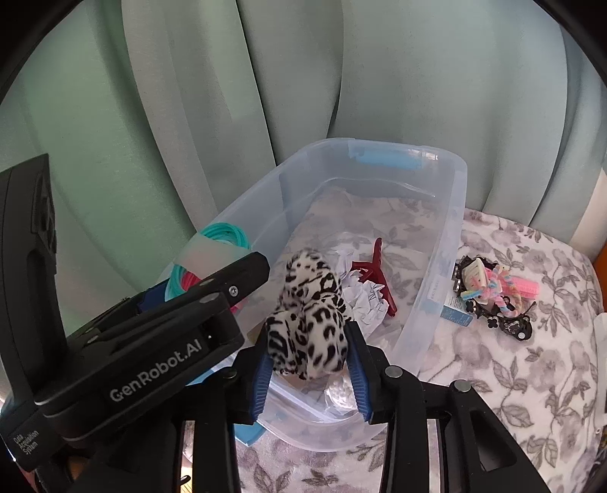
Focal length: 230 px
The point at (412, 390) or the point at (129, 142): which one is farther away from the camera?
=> the point at (129, 142)
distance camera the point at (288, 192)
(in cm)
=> 29.2 centimetres
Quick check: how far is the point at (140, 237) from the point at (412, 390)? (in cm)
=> 38.6 centimetres
